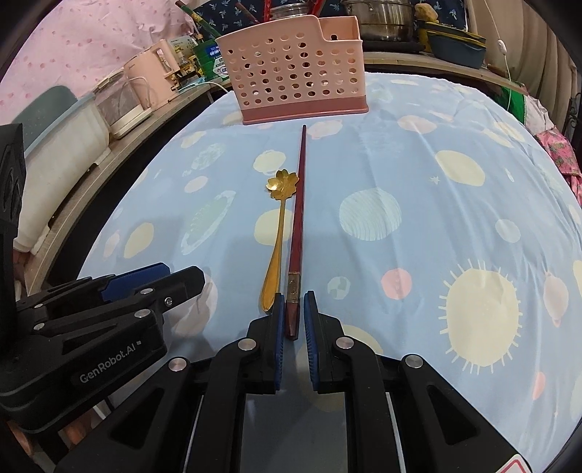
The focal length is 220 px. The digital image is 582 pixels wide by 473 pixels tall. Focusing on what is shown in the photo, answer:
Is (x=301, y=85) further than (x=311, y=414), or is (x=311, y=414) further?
(x=301, y=85)

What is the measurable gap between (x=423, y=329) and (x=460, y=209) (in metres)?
0.098

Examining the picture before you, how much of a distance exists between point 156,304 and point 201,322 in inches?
1.92

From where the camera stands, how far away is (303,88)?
0.785 feet

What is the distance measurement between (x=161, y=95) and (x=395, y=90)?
2.350ft

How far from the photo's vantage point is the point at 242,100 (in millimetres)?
268

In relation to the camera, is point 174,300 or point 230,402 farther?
point 174,300

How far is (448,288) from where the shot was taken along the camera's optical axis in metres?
0.108

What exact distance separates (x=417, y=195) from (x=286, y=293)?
120 millimetres

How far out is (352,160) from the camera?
190mm

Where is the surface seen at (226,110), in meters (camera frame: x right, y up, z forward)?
(-0.127, 0.259, 0.366)

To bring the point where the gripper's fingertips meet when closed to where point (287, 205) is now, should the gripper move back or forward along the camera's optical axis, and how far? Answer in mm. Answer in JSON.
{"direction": "forward", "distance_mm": 47}

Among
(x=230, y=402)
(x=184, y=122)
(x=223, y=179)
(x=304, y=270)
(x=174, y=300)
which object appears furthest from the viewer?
(x=184, y=122)

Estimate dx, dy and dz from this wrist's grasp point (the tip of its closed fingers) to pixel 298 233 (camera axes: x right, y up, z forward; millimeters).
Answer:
(3, 44, 25)

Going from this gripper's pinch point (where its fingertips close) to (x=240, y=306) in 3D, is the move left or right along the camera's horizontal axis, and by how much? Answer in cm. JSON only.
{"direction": "left", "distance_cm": 3.3}

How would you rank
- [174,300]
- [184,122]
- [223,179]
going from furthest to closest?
1. [184,122]
2. [223,179]
3. [174,300]

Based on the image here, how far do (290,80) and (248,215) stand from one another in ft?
0.640

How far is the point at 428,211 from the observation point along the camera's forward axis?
14.1 centimetres

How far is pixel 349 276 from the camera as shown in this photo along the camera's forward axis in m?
0.129

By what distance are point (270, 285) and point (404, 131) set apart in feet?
0.694

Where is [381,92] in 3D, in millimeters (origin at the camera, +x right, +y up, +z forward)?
(147, 251, 290)

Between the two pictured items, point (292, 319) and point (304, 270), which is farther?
point (304, 270)

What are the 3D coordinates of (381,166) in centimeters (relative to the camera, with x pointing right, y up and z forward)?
(7.7, 6.8, 17.7)

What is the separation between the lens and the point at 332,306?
12.1cm

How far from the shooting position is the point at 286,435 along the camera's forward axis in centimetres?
8.4

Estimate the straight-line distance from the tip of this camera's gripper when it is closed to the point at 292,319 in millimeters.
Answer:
12

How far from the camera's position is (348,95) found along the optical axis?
24.1 centimetres
